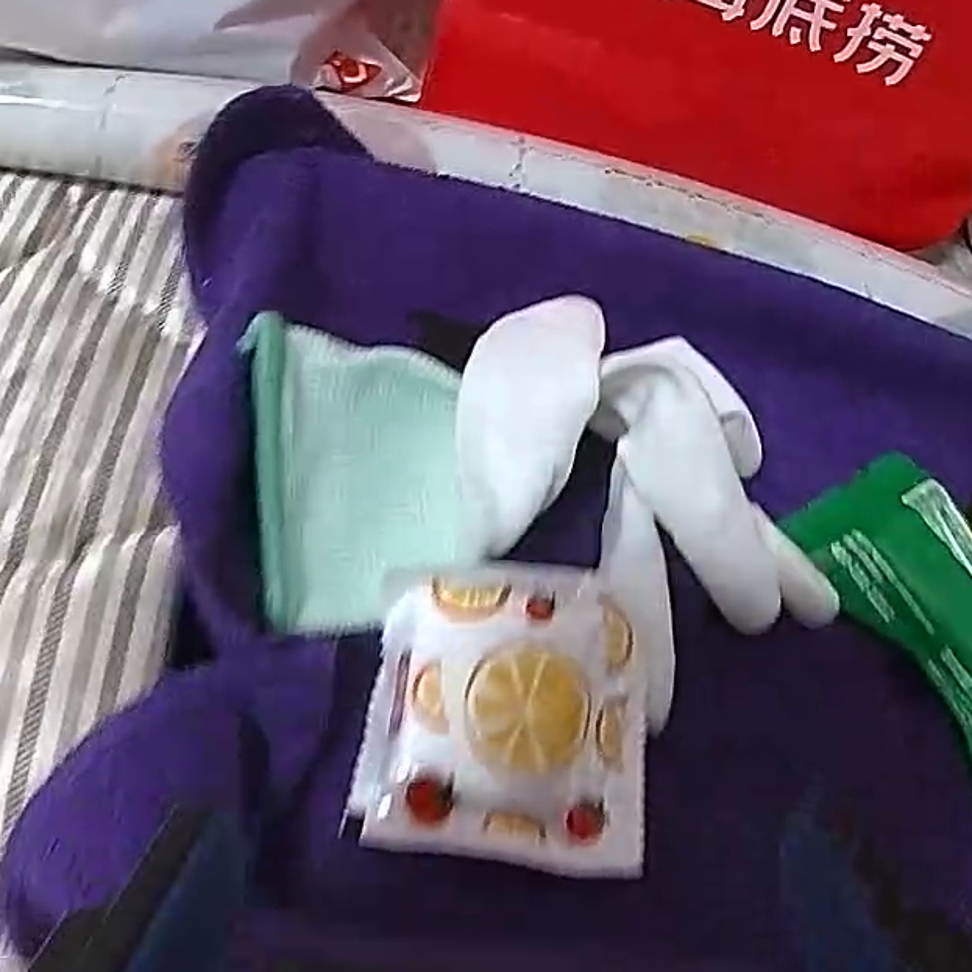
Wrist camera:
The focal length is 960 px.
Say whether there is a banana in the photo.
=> No, there is no banana in the photo.
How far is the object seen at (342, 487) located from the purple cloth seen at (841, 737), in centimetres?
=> roughly 14.2 cm
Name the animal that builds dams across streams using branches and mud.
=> The beaver
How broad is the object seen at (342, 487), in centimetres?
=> roughly 4.5 cm
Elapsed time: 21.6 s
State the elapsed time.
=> The elapsed time is 21.6 s.
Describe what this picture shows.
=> A fruit-print packet, a white and mint-green glove and a green packet lie on purple fabric, with a red item bearing white characters behind them and striped fabric to the left.
